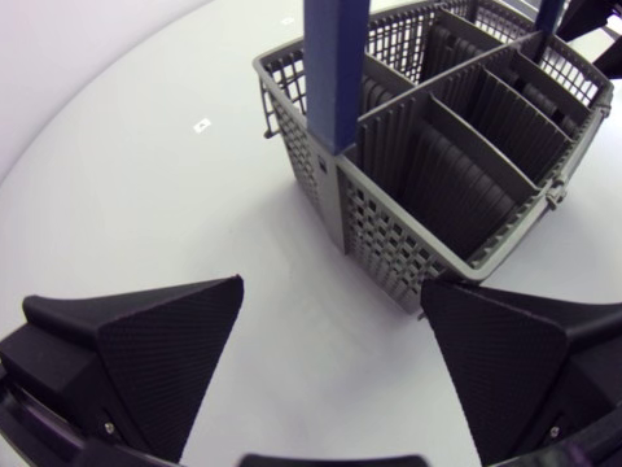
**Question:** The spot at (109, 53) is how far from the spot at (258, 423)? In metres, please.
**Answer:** About 0.651 m

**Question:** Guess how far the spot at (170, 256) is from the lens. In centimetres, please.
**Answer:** About 23.1 cm

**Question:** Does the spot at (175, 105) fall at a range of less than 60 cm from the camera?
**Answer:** Yes

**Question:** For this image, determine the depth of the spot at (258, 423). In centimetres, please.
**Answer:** About 17.3 cm

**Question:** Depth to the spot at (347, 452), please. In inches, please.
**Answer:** About 6.2 in

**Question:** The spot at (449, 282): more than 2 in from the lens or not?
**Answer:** Yes

